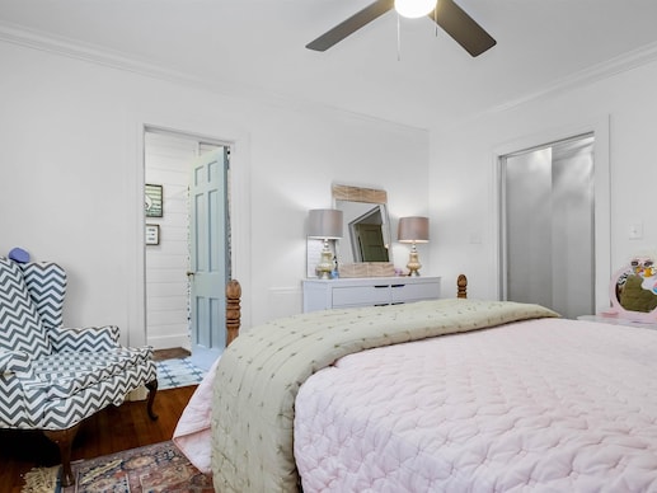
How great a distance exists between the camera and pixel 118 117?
9.61 ft

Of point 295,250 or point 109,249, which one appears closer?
point 109,249

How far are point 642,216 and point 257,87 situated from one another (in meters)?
2.98

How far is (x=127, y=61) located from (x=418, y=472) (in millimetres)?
3136

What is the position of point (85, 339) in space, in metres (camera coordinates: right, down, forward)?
(-1.43, 0.55, 2.49)

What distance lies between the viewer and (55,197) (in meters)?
2.70

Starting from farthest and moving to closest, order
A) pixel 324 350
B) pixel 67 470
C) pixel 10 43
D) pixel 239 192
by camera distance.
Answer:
pixel 239 192 > pixel 10 43 > pixel 67 470 > pixel 324 350

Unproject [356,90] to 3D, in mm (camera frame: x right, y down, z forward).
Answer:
(231, -1291, 3524)

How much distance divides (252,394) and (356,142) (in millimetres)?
3238

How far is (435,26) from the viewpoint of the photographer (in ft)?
8.25

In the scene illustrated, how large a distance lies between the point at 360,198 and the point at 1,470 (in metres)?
3.19

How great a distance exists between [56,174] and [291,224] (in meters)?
1.76

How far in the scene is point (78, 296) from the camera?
9.05 feet

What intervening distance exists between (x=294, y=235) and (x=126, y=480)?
7.38 feet

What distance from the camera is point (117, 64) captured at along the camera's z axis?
290cm

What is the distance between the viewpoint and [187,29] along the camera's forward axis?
8.48 feet

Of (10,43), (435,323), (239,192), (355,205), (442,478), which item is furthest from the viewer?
(355,205)

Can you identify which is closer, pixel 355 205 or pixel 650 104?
pixel 650 104

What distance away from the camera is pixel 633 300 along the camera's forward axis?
2.90 meters

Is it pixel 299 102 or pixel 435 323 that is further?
pixel 299 102

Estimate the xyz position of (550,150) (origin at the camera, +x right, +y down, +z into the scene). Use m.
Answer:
(2.49, -1.08, 4.79)

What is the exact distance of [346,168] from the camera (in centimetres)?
406

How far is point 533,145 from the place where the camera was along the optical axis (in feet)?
12.0
